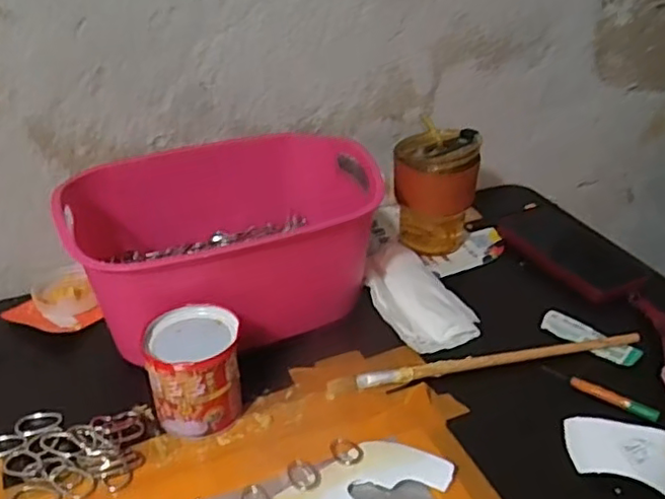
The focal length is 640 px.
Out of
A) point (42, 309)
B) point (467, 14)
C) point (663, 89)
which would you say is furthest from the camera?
point (663, 89)

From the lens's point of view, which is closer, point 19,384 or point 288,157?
point 19,384

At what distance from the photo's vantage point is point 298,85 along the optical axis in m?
0.643

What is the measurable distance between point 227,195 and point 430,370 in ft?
0.896

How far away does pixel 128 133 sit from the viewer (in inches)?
23.88

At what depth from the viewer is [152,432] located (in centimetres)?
48.5

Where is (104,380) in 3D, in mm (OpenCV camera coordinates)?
(-188, 109, 531)

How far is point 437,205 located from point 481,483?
0.291 metres

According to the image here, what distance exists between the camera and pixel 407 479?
1.451ft

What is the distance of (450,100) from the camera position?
0.705 meters

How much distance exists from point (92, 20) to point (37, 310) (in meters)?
0.265

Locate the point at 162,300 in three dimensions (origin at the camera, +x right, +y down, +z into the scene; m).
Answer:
(-0.136, 0.041, 0.515)

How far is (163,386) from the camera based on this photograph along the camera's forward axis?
45.1 cm

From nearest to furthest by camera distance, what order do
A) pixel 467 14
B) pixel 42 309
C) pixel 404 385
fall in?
pixel 404 385
pixel 42 309
pixel 467 14

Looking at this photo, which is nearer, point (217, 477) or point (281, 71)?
point (217, 477)

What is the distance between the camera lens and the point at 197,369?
0.443 m

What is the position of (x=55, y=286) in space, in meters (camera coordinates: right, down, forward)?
(-0.268, 0.036, 0.621)

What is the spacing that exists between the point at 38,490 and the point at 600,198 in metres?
0.719

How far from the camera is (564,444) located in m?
0.470

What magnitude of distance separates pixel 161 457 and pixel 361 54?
16.57 inches

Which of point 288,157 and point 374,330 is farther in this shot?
point 288,157

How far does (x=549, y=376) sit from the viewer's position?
0.519 meters

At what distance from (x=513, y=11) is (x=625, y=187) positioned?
304 mm
